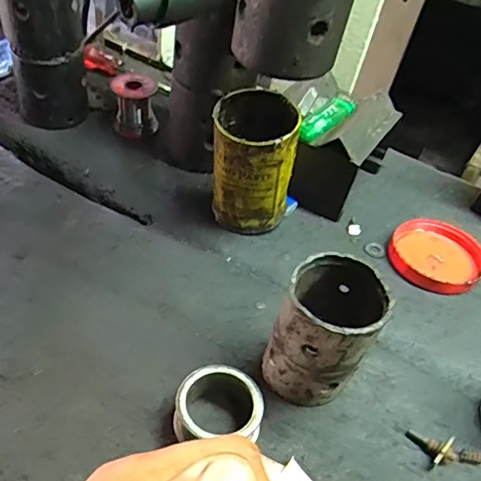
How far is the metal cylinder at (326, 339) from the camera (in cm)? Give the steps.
Endpoints: (360, 260), (282, 399)
Physical span ≈ 11.8 cm
Span in the image = √((360 - 282)² + (399 - 260)²) = 159 px
Focal length ≈ 500 px
Distance = focal length × physical span / span in the image = 500 × 11.8 / 159 = 37.1 cm
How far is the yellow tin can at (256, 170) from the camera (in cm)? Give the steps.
Endpoints: (257, 87), (256, 235)
Physical span ≈ 14.0 cm
Span in the image = √((257 - 256)² + (235 - 87)²) = 148 px
Distance = focal length × physical span / span in the image = 500 × 14.0 / 148 = 47.3 cm
